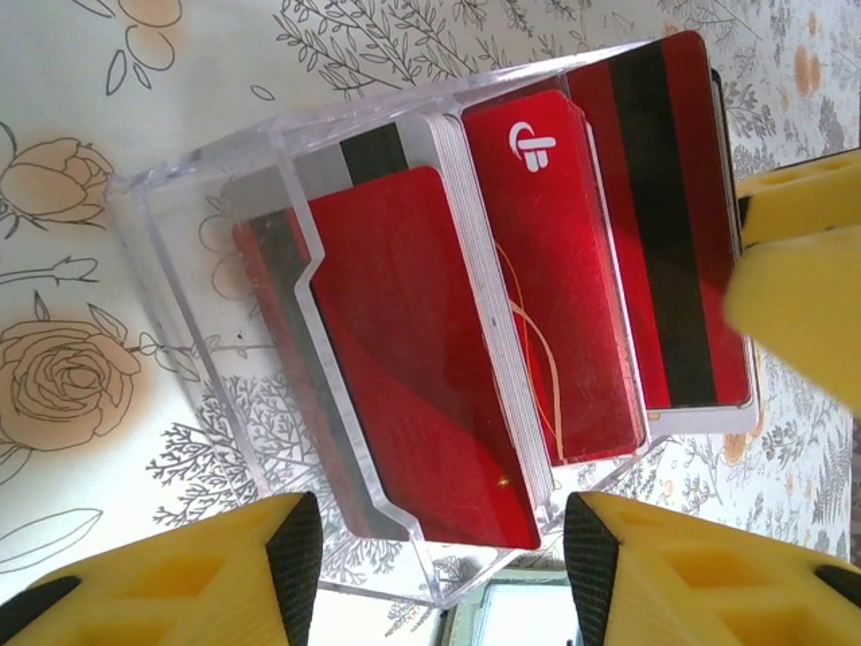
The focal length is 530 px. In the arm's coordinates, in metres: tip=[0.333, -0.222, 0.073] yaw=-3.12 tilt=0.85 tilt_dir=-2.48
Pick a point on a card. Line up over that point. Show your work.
Card: pixel (533, 155)
Going straight down, the gripper lands at: (294, 459)
Offset right in the picture ≈ 0.025 m
Offset up in the picture ≈ 0.069 m
Picture right, in the arm's axes = (cos(yaw), sin(yaw)) = (cos(-3.12), sin(-3.12)) = (-1.000, -0.022)
Picture up, in the arm's axes = (-sin(yaw), cos(yaw)) = (0.022, -1.000)
Move = offset right · picture right + offset up · picture up = 0.025 · (-1.000, -0.022) + 0.069 · (0.022, -1.000) = (-0.023, -0.070) m
New position = tip + move = (0.333, -0.222) + (-0.023, -0.070) = (0.310, -0.292) m
Distance to move = √((-0.023)² + (-0.070)²) = 0.074 m
Lined up already (within 0.02 m)? 0.074 ≥ 0.02, so no
